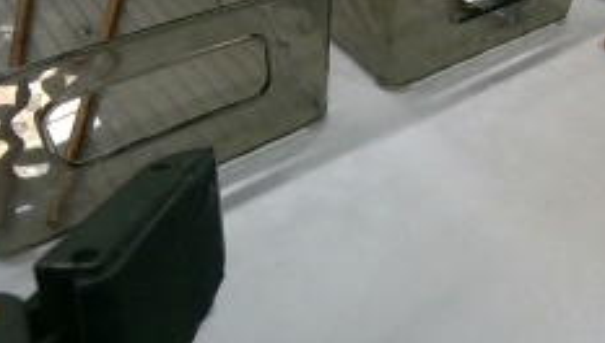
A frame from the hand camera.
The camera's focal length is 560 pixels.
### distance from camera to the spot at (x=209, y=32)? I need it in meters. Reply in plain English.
The distance from the camera to the spot at (x=209, y=32) is 0.205 m.

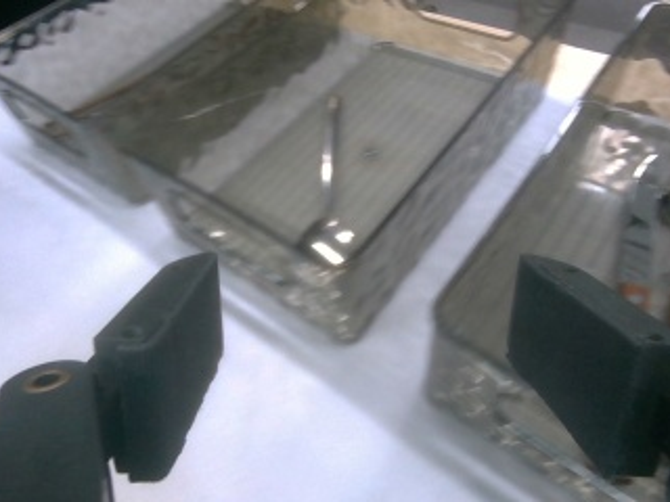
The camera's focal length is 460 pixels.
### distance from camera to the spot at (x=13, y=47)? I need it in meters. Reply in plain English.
The distance from the camera to the spot at (x=13, y=47) is 0.337 m.

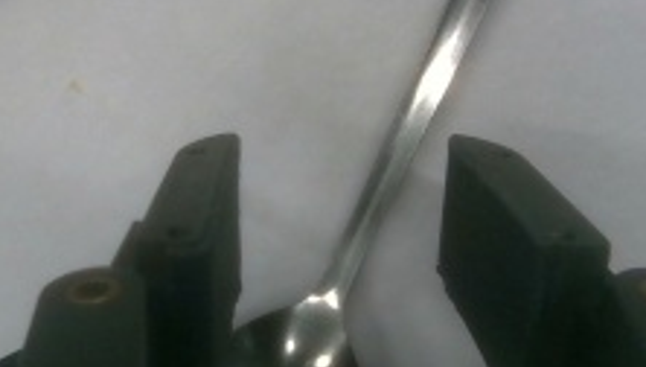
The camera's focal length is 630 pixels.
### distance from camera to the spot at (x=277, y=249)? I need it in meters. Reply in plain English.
The distance from the camera to the spot at (x=277, y=249) is 0.126 m.

